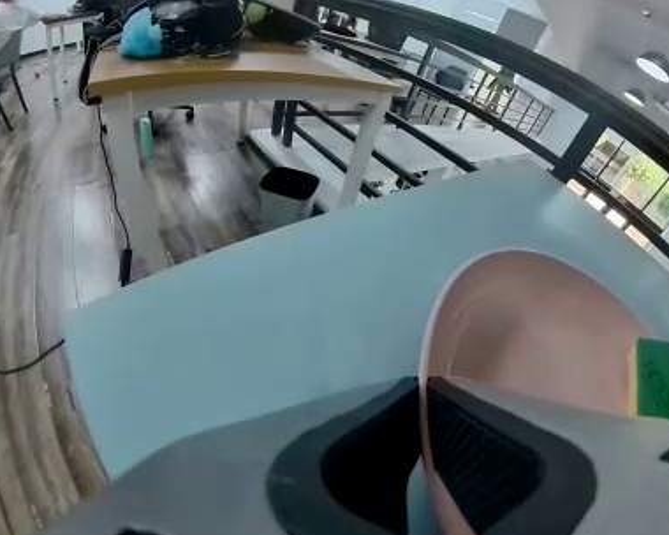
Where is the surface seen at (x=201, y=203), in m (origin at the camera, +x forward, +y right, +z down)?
(1.368, -0.696, -0.316)

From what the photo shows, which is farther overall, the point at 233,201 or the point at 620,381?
the point at 233,201

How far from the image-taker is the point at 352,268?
173 millimetres

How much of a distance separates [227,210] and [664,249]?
1750 mm

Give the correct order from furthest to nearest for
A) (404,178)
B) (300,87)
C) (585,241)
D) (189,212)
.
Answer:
1. (189,212)
2. (404,178)
3. (300,87)
4. (585,241)

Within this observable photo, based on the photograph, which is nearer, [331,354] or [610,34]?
[331,354]

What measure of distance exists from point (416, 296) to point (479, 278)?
0.043 meters

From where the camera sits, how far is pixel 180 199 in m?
1.360

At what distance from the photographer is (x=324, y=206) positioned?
1.385m

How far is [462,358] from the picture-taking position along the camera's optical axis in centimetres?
13.9

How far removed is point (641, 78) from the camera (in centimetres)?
215.1

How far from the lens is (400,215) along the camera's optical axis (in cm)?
22.1

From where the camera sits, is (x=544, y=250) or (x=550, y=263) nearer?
(x=550, y=263)

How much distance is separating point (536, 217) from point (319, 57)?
857 millimetres

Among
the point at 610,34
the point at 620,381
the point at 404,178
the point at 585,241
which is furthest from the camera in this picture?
the point at 610,34

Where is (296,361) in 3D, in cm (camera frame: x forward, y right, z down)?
(12.8, -1.9, 4.5)

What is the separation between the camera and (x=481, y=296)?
14.1 centimetres

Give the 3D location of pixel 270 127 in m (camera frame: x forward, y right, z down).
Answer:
(1.891, -0.520, -1.018)

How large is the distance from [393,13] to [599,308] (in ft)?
3.754

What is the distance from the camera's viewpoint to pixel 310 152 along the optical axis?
171.9cm

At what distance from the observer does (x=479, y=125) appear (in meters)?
3.679

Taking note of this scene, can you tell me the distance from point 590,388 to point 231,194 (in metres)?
1.586

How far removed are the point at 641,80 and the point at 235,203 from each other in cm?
721.1
